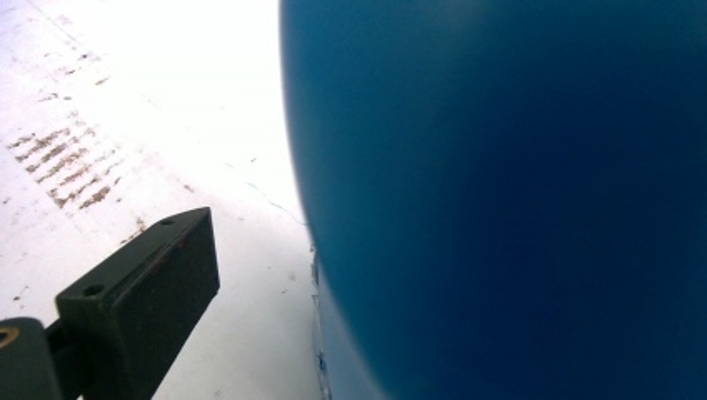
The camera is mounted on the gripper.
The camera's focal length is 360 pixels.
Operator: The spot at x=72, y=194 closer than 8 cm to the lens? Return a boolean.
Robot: false
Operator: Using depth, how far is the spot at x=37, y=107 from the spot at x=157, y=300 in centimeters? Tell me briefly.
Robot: 23.3 cm
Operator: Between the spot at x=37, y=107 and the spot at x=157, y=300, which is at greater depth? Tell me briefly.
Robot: The spot at x=37, y=107 is the farther one.
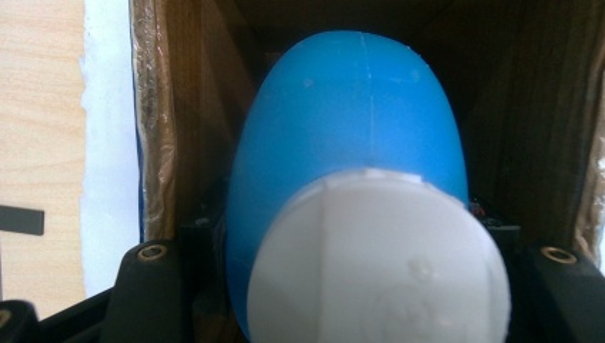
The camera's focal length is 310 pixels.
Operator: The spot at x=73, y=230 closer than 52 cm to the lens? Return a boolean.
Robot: true
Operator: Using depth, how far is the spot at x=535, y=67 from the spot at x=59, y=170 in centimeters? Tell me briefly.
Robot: 31.3 cm
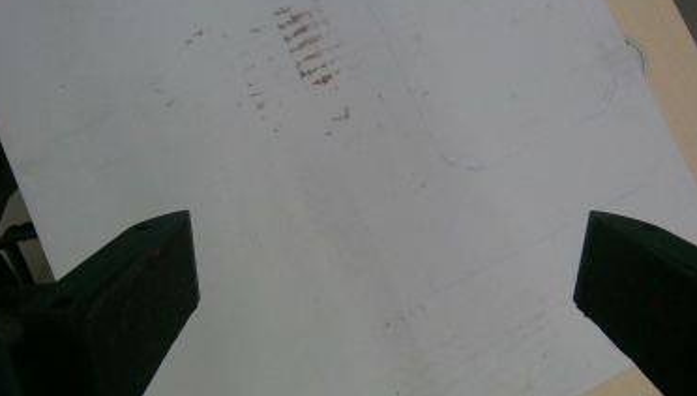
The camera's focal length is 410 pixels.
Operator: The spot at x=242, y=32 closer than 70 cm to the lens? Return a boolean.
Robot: true
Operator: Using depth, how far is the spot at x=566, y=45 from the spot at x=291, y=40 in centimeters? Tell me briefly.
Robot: 23.8 cm
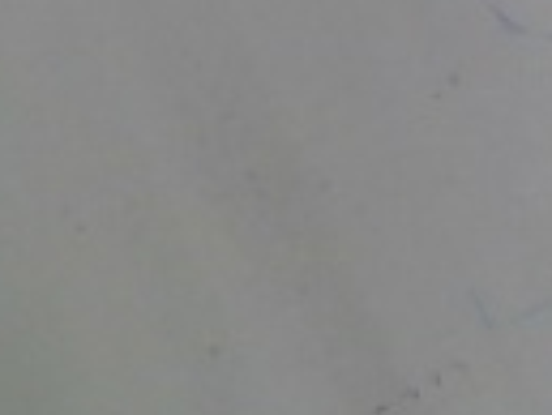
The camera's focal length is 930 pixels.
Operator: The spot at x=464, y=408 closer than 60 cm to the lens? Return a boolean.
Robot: true
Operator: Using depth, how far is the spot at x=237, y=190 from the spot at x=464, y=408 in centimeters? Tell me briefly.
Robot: 10.2 cm
